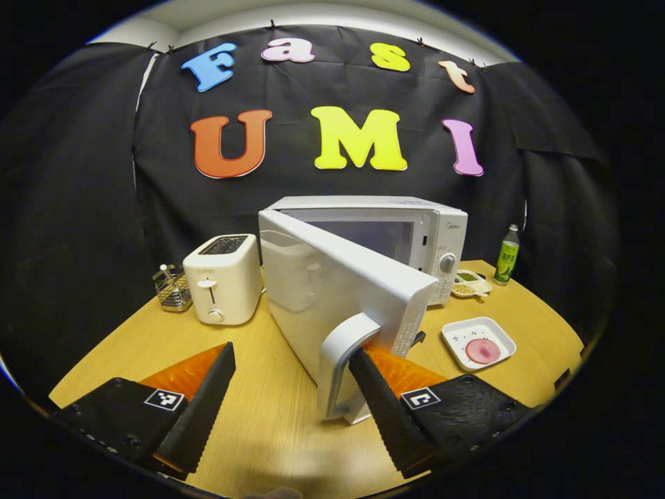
- Please tell me the depth of the door at 341,305 as seen from the camera. I need it in millimeters.
= 167
- Can you tell how far the surface at 355,308 is from the camera? I need it in millimeters.
= 151
- Could you estimate how far the microwave at 411,229 is from the camera? I need it in millimeters.
= 427
- what depth is the handle at 340,362 at
I need it in millimeters.
= 124
- Can you measure the handle at 340,362 to the microwave at 411,229? I need it in millimeters.
= 363
- Check whether the distance from the camera to the surface at 325,280 is below 380 mm. Answer yes or no.
= Yes.
- Could you estimate how far the surface at 242,170 is from the camera? I need it in millimeters.
= 655
- 30 mm: is the surface at 185,383 farther than that from the camera? Answer yes or no.
= Yes.
